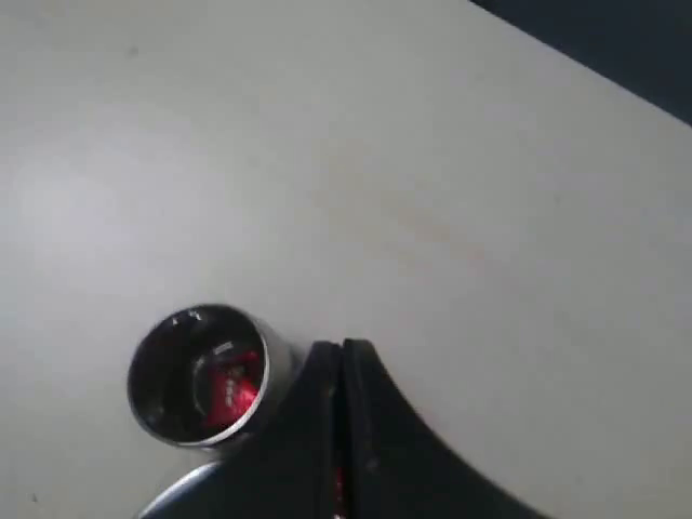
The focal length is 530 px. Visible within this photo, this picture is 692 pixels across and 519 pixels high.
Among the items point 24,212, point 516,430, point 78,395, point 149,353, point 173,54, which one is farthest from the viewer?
point 173,54

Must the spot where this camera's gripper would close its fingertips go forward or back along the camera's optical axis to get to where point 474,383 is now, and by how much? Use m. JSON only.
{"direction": "forward", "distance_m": 0.193}

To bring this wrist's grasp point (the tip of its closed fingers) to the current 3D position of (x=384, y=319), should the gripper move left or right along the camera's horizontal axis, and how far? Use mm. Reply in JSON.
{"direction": "right", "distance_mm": 26}

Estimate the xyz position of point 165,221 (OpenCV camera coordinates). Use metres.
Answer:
(-0.122, -0.011, 0.366)

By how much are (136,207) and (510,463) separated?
0.287 metres

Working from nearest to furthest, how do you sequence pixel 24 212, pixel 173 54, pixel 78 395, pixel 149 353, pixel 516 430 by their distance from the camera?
1. pixel 149 353
2. pixel 516 430
3. pixel 78 395
4. pixel 24 212
5. pixel 173 54

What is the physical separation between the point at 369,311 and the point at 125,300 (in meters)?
0.158

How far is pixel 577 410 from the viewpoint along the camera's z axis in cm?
30.4

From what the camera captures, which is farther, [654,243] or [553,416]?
[654,243]

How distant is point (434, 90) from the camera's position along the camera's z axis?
1.273 ft

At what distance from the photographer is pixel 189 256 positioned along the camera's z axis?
0.355 metres

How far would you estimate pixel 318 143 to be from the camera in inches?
14.93

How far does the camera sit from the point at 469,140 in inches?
14.62

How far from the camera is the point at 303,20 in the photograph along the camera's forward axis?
16.56 inches

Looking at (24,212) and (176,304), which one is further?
(24,212)

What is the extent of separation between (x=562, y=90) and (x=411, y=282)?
179 millimetres

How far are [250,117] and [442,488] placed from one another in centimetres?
35.7

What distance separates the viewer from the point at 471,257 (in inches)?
13.41

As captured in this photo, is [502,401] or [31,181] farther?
[31,181]

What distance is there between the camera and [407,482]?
6.6cm

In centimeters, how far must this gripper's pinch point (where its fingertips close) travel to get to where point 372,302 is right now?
21.5

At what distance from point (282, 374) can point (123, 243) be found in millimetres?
167

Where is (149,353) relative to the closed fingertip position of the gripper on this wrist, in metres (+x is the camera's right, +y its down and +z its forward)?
(-0.092, 0.023, 0.135)

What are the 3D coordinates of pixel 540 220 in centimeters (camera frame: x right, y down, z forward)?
(12.7, -1.1, 34.6)

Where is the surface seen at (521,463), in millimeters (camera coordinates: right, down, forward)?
(98, 125, 296)

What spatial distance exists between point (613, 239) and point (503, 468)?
0.513 ft

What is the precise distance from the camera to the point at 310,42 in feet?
1.351
